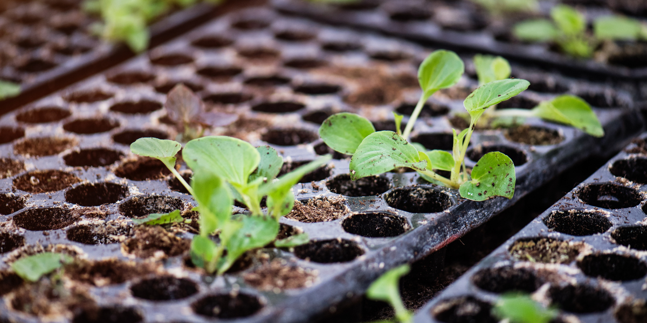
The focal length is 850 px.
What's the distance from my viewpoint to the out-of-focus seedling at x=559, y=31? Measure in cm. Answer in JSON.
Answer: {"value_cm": 54.2}
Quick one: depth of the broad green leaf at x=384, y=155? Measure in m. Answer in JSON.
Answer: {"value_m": 0.333}
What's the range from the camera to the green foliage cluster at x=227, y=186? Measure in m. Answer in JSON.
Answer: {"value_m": 0.327}
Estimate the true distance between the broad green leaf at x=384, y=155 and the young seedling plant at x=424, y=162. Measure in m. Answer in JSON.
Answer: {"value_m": 0.016}
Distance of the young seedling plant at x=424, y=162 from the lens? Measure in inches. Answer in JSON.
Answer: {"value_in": 13.2}
